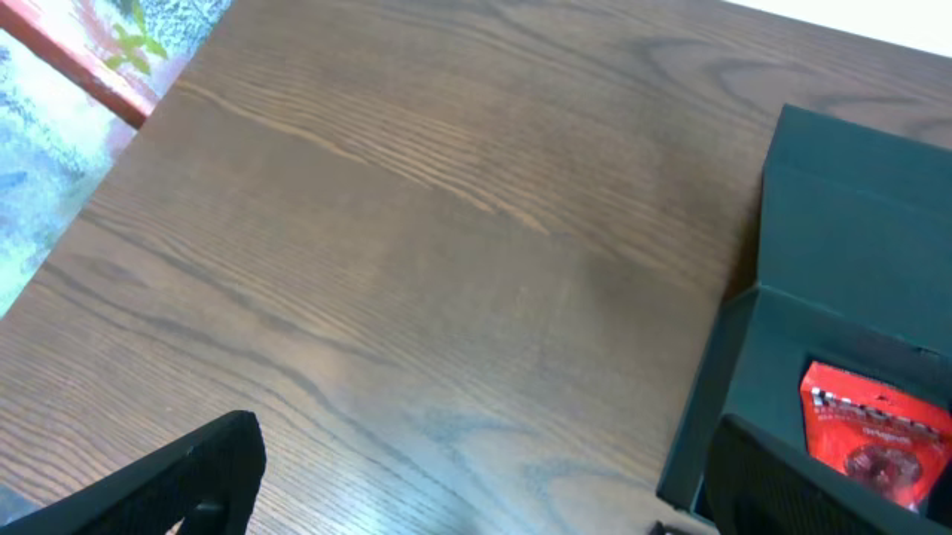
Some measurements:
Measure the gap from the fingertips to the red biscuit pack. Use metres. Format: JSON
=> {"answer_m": 0.428}
